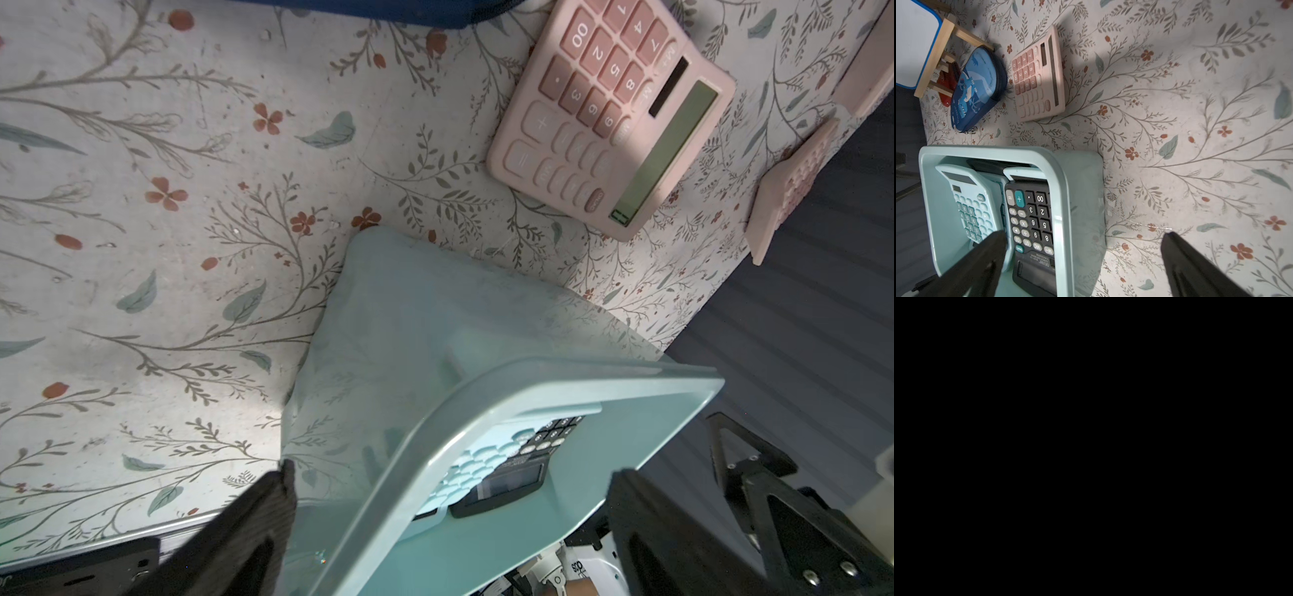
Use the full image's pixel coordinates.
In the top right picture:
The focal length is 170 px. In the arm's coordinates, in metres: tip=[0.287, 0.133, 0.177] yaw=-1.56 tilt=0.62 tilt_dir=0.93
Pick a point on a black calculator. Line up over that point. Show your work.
Black calculator: at (1032, 218)
Spot straight below the gripper: (1144, 171)
Gap right in the image ≈ -0.132 m
Gap up in the image ≈ -0.060 m
Image right, in the arm's axes = (cos(yaw), sin(yaw)) = (cos(-1.56), sin(-1.56)) = (0.011, -1.000)
Image up, in the arm's axes = (-sin(yaw), cos(yaw)) = (1.000, 0.011)
Move = gap right · image right + gap up · image up = -0.132 · (0.011, -1.000) + (-0.060) · (1.000, 0.011) = (-0.061, 0.131) m
New position = tip + move = (0.287, 0.133) + (-0.061, 0.131) = (0.226, 0.264) m
Length of the move = √((-0.061)² + 0.131²) = 0.145 m
Lined up already (within 0.02 m)? 0.145 ≥ 0.02, so no
